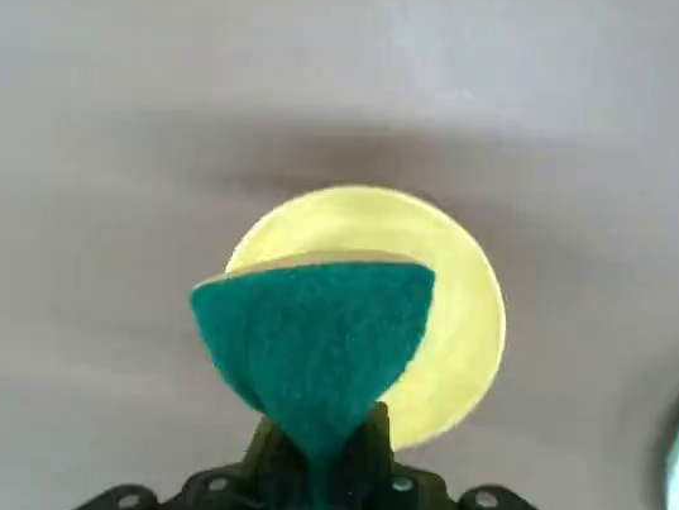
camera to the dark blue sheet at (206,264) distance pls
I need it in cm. Not in this picture
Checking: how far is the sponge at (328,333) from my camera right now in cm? 12.2 cm
